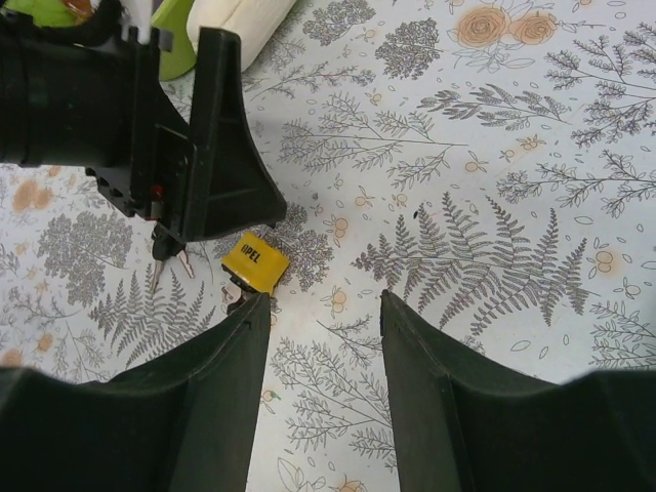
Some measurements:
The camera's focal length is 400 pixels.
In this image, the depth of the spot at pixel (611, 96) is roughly 27.4 centimeters.
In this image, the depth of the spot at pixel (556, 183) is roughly 27.2 centimeters.
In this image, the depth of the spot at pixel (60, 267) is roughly 44.6 centimeters.
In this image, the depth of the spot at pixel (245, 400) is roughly 10.4 centimeters.
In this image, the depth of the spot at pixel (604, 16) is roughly 29.2 centimeters.
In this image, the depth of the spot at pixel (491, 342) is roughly 26.0 centimeters.
